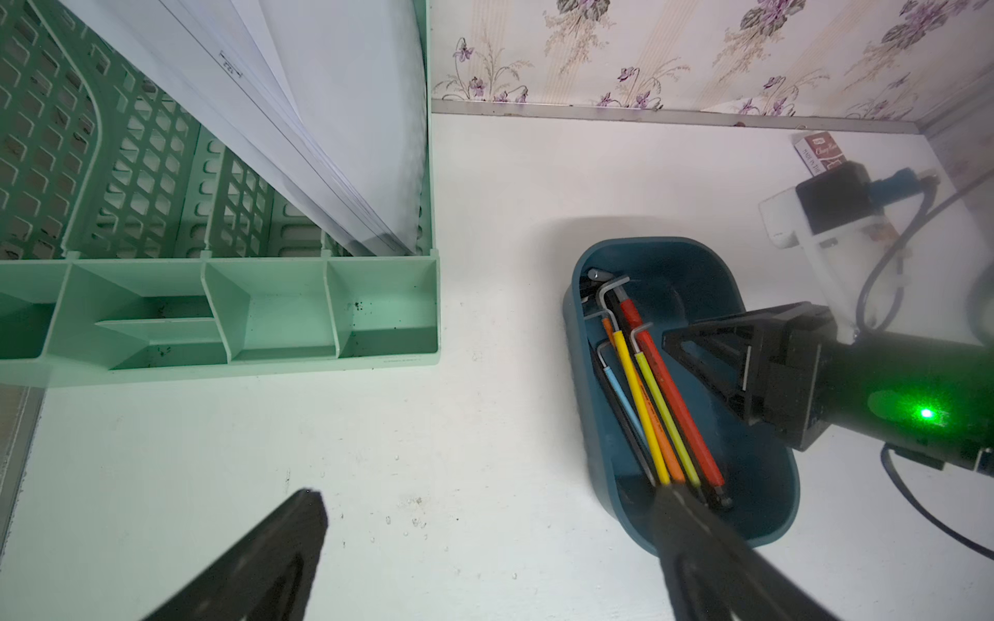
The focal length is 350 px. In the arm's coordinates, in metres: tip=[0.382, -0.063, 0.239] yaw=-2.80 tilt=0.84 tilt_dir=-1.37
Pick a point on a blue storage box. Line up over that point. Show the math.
Blue storage box: pixel (681, 287)
Spot straight below the gripper: (452, 464)
Offset right in the image ≈ 0.244 m
Offset up in the image ≈ 0.165 m
Image right, in the arm's axes = (cos(yaw), sin(yaw)) = (cos(-2.80), sin(-2.80)) = (-0.942, -0.335)
Image up, in the arm's axes = (-sin(yaw), cos(yaw)) = (0.335, -0.942)
Move = offset right × image right + offset up × image up = 0.244 × (-0.942, -0.335) + 0.165 × (0.335, -0.942) = (-0.175, -0.237) m
Goal = tip + move = (0.382, -0.063) + (-0.175, -0.237) = (0.207, -0.300) m
Length of the move = √((-0.175)² + (-0.237)²) = 0.295 m
Lined up to begin with (within 0.02 m)? 0.295 ≥ 0.02, so no
